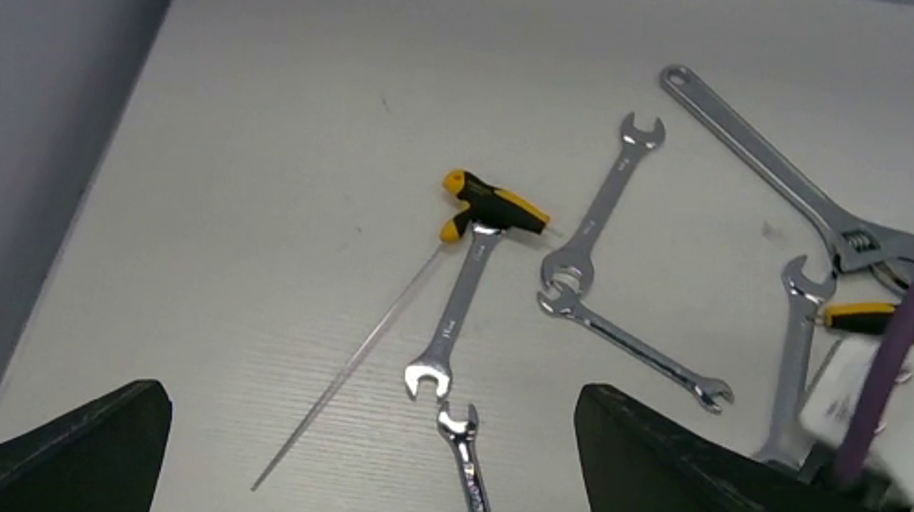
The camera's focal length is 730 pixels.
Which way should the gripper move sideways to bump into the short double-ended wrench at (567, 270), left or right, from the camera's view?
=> right
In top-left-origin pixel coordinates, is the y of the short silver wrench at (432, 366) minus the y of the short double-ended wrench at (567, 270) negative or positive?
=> positive
